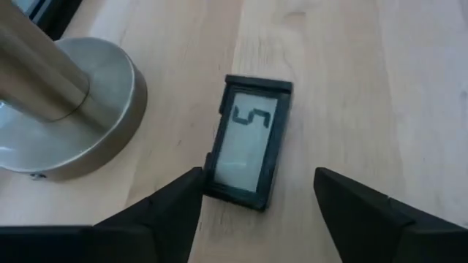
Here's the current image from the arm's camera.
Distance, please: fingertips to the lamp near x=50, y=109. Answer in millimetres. 116 millimetres
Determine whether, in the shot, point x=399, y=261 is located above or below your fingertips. below
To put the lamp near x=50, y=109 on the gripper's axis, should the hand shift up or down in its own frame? up
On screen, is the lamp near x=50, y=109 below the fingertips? no
